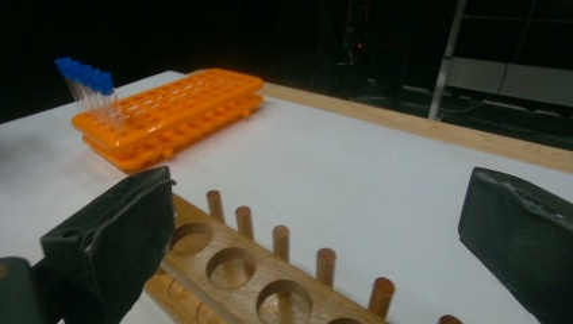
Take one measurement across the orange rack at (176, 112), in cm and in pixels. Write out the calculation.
Physical span ≈ 24.2 cm
Opposite edges: (92, 148), (261, 87)
Span in pixels = √((261 − 92)² + (148 − 87)²) = 180 px
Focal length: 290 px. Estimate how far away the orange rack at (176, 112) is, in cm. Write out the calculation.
Depth = focal length × physical span / span in pixels = 290 × 24.2 / 180 = 39.0 cm
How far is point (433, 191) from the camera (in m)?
0.300
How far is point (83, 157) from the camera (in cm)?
38.4
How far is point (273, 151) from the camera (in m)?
0.375
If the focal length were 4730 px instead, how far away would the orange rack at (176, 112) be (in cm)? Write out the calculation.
Depth = focal length × physical span / span in pixels = 4730 × 24.2 / 180 = 635.9 cm
